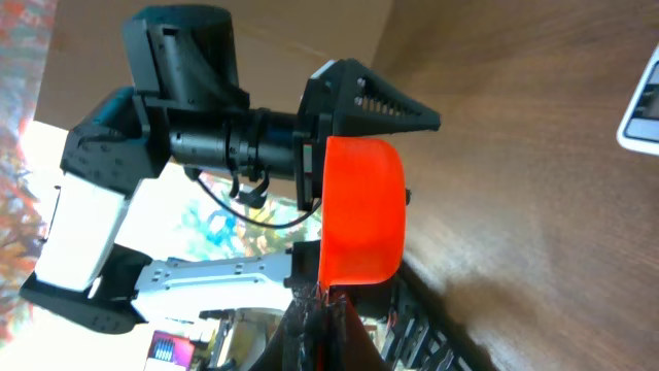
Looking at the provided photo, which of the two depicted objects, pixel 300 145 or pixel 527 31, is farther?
pixel 527 31

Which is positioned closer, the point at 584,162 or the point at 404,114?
the point at 404,114

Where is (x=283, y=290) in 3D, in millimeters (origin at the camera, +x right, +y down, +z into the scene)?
(-50, 123, 392)

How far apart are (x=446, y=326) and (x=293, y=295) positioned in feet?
0.58

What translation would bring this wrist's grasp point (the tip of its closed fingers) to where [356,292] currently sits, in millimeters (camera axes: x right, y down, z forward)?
(38, 100, 326)

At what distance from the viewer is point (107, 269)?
40.9 cm

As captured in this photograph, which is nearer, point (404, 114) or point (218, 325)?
point (404, 114)

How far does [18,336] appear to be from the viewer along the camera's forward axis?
2405mm

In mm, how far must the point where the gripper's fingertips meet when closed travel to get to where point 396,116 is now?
161

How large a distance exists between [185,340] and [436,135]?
8.756 feet

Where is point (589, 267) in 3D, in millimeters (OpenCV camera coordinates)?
(203, 64, 256)

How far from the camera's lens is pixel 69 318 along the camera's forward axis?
37.6cm

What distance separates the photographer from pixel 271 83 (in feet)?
2.95

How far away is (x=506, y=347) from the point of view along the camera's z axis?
304 mm

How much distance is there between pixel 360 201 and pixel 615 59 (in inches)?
12.60

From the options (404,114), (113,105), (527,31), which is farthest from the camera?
(527,31)

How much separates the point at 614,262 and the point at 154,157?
352mm

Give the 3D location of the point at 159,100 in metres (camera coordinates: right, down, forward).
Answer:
(-0.122, -0.061, 0.241)

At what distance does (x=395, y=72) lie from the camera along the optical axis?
0.74m

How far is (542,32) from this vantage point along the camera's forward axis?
1.201ft

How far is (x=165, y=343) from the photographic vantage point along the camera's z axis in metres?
2.50

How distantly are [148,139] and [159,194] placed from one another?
229.3cm

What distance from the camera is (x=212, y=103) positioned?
242mm

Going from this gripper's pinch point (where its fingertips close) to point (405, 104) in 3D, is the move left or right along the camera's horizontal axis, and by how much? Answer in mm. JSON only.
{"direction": "right", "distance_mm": 56}

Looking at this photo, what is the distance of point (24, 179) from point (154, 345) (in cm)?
145.9

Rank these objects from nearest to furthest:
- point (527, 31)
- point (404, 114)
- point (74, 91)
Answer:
point (404, 114)
point (527, 31)
point (74, 91)

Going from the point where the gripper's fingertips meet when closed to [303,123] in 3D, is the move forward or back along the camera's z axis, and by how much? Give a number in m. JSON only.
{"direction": "forward", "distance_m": 0.134}
